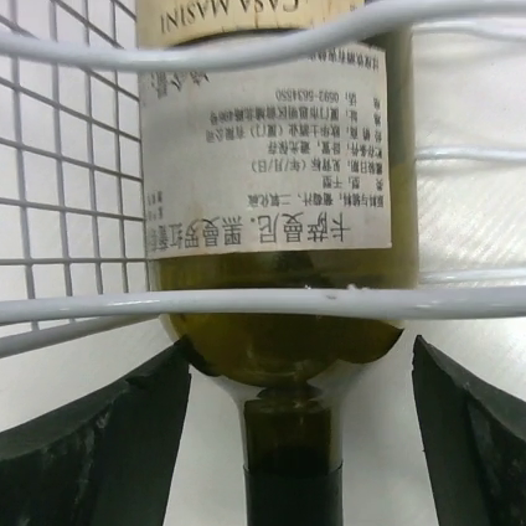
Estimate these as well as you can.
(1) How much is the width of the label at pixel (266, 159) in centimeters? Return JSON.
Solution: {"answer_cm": 3}
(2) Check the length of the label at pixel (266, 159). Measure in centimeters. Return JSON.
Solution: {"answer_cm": 5}
